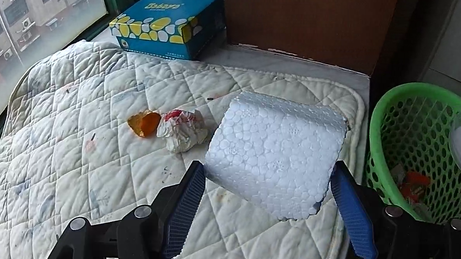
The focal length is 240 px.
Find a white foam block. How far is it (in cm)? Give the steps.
Location: (274, 151)
Edges: (214, 133), (330, 172)
Apparent span = √((330 - 214)² + (172 - 133)²) = 122 px
True span ≈ 5.9 cm
Distance = focal length × true span / apparent span = 240 × 5.9 / 122 = 11.6 cm
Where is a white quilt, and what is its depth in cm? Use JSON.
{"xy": [67, 156], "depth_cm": 28.7}
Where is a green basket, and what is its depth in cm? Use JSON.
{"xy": [412, 118], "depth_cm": 36.9}
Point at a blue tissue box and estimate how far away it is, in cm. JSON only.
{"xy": [168, 23], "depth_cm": 39.3}
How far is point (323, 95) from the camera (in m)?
0.380
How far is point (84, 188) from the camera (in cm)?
25.6
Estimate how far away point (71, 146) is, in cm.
30.1
